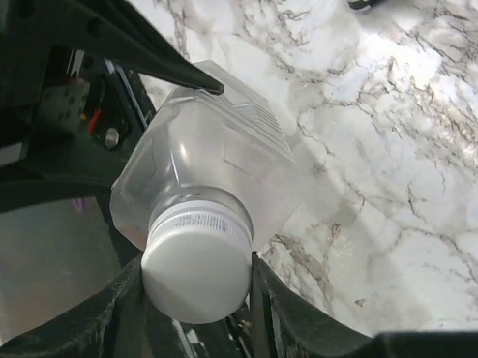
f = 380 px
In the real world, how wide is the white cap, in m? About 0.04 metres
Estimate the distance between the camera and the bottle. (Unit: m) About 0.16 metres
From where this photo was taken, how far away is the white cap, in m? About 0.13 metres
